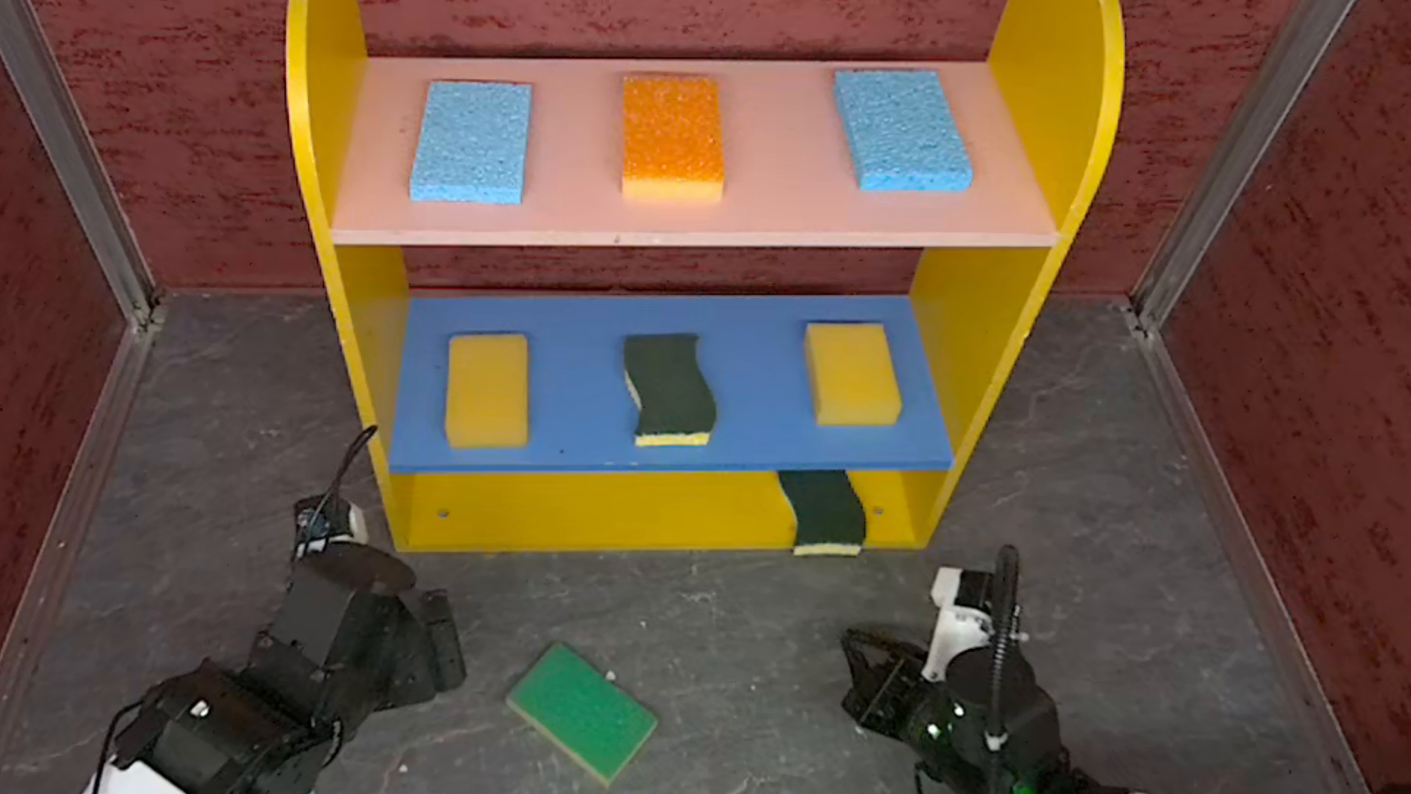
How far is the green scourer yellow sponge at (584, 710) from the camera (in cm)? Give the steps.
Opposite edges: (530, 667), (637, 753)
Actual size ≈ 11.8 cm
Apparent size = sqrt((637 - 530)^2 + (753 - 667)^2) = 137 px
Focal length ≈ 1060 px
Distance = focal length * actual size / apparent size = 1060 * 11.8 / 137 = 91.3 cm
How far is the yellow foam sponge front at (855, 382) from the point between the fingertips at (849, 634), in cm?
21.8
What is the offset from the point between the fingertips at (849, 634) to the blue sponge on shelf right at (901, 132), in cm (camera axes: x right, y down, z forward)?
0.2, -39.1, -14.7
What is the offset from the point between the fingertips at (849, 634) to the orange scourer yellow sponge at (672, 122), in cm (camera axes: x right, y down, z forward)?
-16.2, -39.7, -15.2
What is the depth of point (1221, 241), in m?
1.15
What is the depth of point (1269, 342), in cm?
106.5
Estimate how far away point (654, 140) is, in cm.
74.2
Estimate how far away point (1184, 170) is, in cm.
112.8
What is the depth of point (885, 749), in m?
0.91
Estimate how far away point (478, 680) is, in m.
0.94
